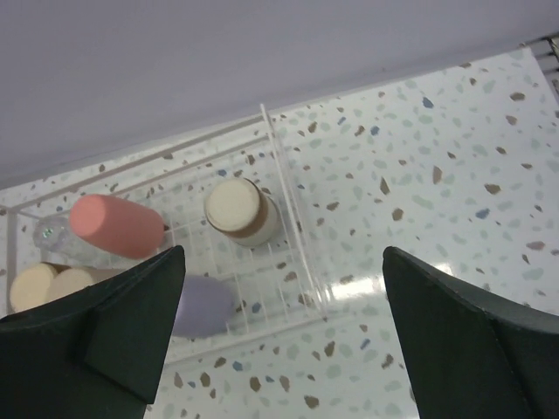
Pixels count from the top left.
- What size is the coral-red cup at (123, 227) along its longest edge?
- 12.1 centimeters
- Compare the depth of the dish rack at (274, 281) and the coral-red cup at (123, 227). Which is farther?
- the dish rack
- depth of the lavender cup at (206, 305)
- 38.2 centimeters
